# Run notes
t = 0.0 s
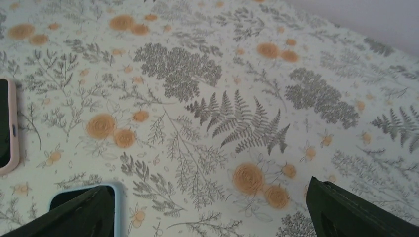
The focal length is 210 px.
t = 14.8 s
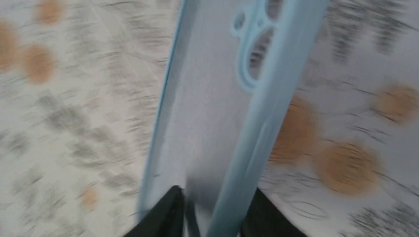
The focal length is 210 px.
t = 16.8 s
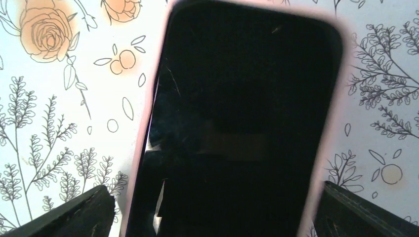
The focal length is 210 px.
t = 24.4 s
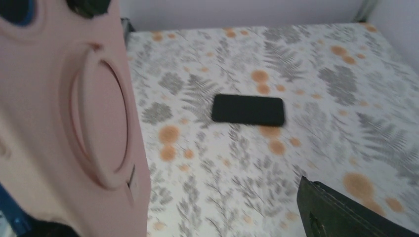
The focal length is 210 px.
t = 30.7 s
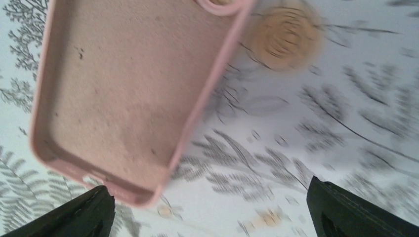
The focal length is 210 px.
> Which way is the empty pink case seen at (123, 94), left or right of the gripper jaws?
left
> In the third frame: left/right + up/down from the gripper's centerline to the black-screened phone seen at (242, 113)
1.1 cm to the right / 3.5 cm up
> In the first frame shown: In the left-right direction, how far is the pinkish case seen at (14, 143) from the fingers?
25.4 cm to the left
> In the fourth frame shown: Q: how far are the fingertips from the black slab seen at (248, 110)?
34.9 cm
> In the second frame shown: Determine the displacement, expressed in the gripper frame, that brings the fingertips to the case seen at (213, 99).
0.1 cm to the left / 3.2 cm up / 3.9 cm forward
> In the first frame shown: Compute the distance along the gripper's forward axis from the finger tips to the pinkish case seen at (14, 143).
14.9 cm
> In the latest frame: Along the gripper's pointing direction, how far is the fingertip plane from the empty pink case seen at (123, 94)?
3.4 cm
